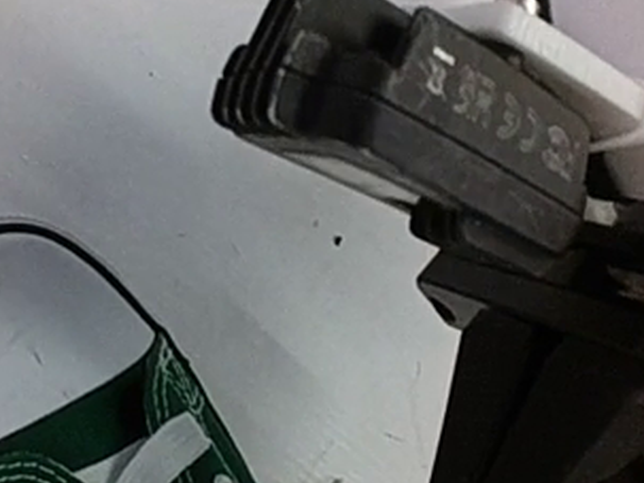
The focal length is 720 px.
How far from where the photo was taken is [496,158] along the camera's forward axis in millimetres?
95

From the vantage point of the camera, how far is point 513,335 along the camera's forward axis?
14.1 centimetres

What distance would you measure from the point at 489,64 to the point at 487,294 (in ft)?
0.225

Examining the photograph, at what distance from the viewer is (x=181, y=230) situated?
0.835ft

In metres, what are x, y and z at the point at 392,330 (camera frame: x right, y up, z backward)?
(0.029, -0.037, -0.296)

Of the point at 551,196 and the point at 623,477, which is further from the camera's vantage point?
the point at 623,477

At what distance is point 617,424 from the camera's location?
116mm

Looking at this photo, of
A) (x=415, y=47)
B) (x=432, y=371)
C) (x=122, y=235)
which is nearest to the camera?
(x=415, y=47)

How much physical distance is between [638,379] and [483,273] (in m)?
0.047

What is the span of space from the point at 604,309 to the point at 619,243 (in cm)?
1.5

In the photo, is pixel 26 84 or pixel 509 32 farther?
pixel 26 84

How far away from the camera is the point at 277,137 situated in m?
0.093

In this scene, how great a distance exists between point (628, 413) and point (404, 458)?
0.544ft

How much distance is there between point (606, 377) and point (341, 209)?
0.198m

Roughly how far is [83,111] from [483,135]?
195 millimetres

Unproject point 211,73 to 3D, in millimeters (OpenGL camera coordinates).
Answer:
(-46, 72, -301)

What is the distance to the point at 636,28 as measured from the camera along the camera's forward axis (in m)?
0.550

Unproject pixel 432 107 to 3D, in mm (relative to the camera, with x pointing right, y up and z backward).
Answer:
(14, 17, -88)

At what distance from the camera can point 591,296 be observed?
0.437 feet

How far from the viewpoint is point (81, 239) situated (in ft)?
0.748

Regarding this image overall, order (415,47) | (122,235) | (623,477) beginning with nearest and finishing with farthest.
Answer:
1. (415,47)
2. (623,477)
3. (122,235)

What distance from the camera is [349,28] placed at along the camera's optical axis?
0.091m
